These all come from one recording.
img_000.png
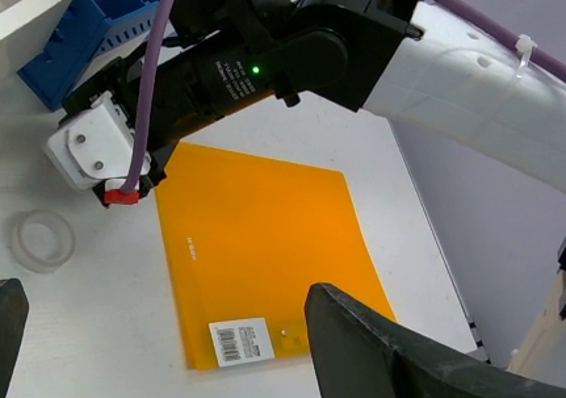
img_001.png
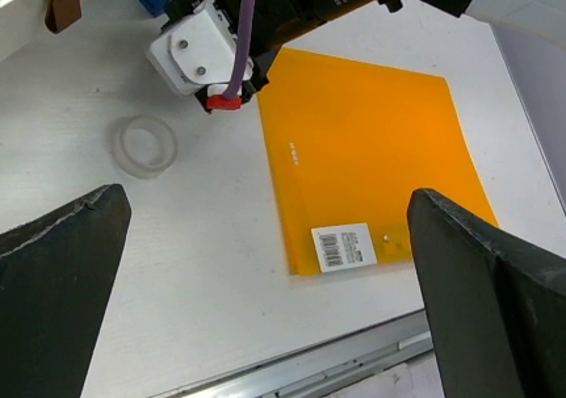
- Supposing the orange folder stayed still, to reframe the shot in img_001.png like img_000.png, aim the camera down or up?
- up
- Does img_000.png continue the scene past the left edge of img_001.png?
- no
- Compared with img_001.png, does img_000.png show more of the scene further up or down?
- up
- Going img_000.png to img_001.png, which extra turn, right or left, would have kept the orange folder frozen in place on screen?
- right
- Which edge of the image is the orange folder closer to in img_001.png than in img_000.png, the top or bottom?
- top
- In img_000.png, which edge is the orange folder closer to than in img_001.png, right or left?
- left
